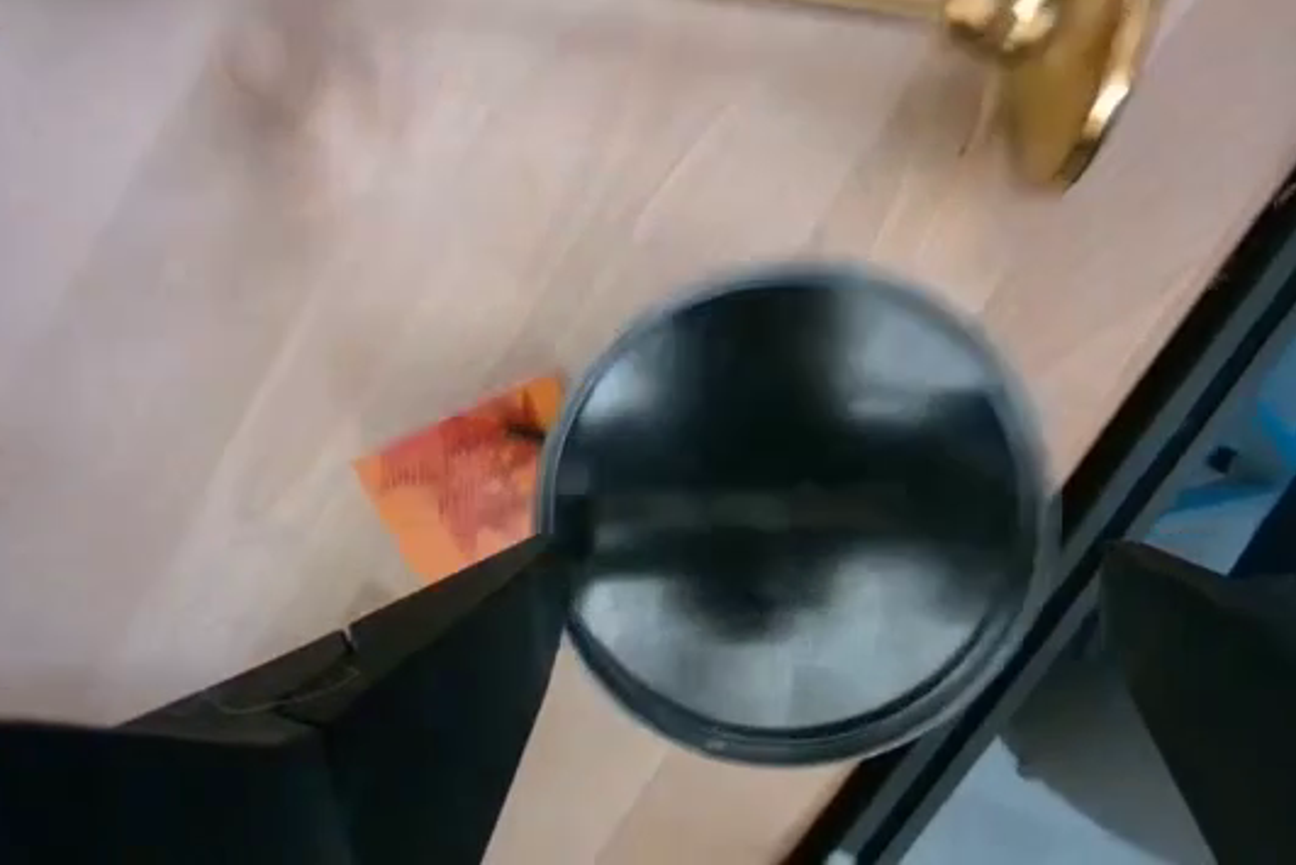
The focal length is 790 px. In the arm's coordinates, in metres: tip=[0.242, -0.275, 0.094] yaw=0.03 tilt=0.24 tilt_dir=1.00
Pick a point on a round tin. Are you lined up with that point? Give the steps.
Round tin: pixel (795, 549)
Spot straight below the gripper: (813, 546)
Offset right in the picture ≈ -0.003 m
Offset up in the picture ≈ 0.000 m
Picture right, in the arm's axes = (cos(yaw), sin(yaw)) = (cos(0.03), sin(0.03)) = (1.000, 0.030)
Picture up, in the arm's axes = (-sin(yaw), cos(yaw)) = (-0.030, 1.000)
Move = offset right × picture right + offset up × picture up = -0.003 × (1.000, 0.030) + 0.000 × (-0.030, 1.000) = (-0.003, 0.000) m
Target = tip + move = (0.242, -0.275) + (-0.003, 0.000) = (0.239, -0.275) m
Distance to move = √((-0.003)² + 0.000²) = 0.003 m
Lined up (within 0.02 m)? 0.003 < 0.02, so yes
